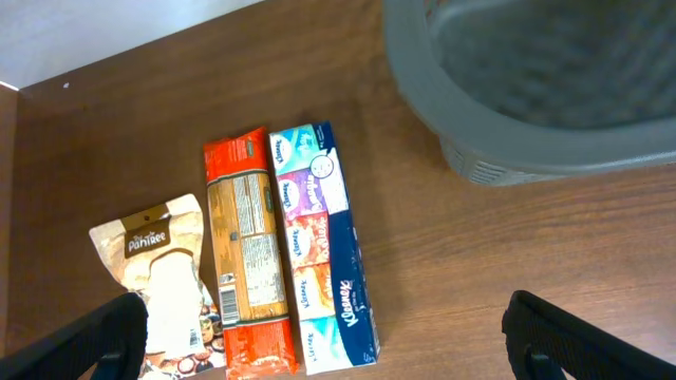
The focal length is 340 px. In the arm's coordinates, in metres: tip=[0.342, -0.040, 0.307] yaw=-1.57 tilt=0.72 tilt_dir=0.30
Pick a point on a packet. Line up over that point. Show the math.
Packet: pixel (257, 325)
Going straight down, the gripper lands at: (404, 279)
Error right in the image ≈ -0.168 m
Error up in the image ≈ -0.055 m
Image right, in the arm's axes = (cos(yaw), sin(yaw)) = (cos(-1.57), sin(-1.57)) = (0.001, -1.000)
Image up, in the arm's axes = (-sin(yaw), cos(yaw)) = (1.000, 0.001)
Move = error right × image right + error up × image up = -0.168 × (0.001, -1.000) + (-0.055) × (1.000, 0.001) = (-0.055, 0.168) m
Goal = tip + move = (0.342, -0.040) + (-0.055, 0.168) = (0.287, 0.128) m
Distance to move = √((-0.055)² + 0.168²) = 0.177 m
Already lined up (within 0.02 m)? 0.177 ≥ 0.02, so no
